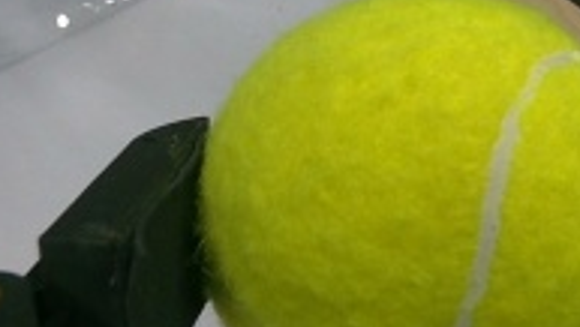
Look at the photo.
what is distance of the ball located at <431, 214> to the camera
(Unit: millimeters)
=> The depth is 68 mm.
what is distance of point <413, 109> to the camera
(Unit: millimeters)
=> The depth is 70 mm.
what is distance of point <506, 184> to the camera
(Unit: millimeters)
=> The depth is 67 mm.
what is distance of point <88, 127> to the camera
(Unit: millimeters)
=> The depth is 334 mm.
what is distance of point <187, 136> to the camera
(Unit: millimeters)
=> The depth is 95 mm.
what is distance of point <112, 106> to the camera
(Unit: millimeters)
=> The depth is 341 mm.
